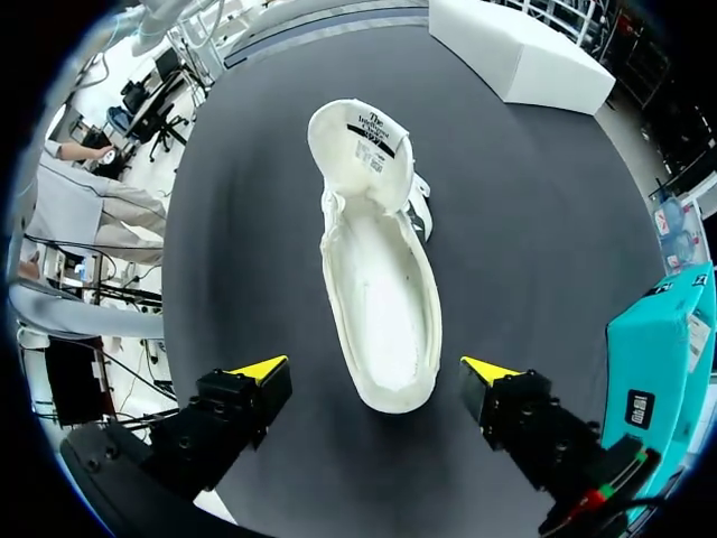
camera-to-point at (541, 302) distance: 227 mm.
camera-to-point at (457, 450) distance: 207 mm.
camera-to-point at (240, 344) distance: 256 mm.
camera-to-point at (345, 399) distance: 233 mm.
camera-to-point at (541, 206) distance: 248 mm.
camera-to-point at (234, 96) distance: 379 mm.
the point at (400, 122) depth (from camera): 294 mm.
